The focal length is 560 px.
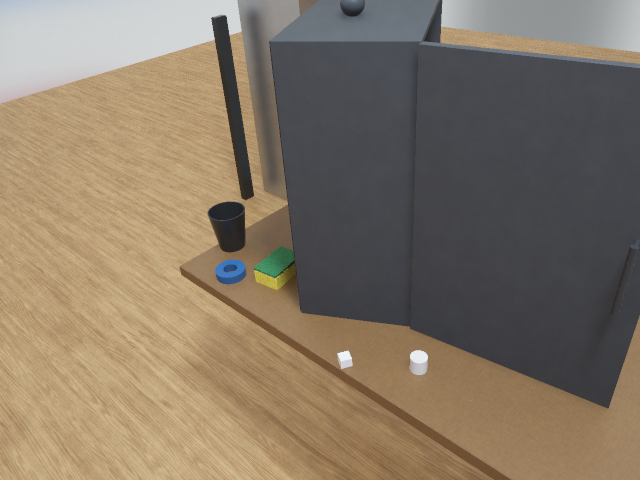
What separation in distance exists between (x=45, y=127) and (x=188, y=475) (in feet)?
11.07

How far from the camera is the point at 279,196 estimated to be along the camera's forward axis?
3006 millimetres

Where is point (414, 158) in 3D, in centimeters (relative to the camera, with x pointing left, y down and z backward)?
(-15.4, -13.2, -90.3)

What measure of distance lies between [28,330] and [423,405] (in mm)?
1881

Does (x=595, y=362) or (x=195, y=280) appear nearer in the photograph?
(x=595, y=362)

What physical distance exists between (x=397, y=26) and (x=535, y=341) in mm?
564

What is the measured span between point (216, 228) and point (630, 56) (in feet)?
14.94

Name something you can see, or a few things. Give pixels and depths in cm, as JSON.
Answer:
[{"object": "cup", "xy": [229, 228], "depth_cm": 131.9}]

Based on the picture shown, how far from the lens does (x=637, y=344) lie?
1028 mm

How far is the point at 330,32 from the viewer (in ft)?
2.89

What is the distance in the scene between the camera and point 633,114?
674mm

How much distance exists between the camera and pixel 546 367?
94.5cm

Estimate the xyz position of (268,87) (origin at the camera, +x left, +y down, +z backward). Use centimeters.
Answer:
(24.6, -73.0, -265.8)

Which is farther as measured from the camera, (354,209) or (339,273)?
(339,273)

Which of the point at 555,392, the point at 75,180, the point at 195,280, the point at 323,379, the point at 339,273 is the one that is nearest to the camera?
the point at 555,392

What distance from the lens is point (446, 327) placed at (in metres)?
1.04

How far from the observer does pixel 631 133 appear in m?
0.69

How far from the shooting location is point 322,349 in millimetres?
1073
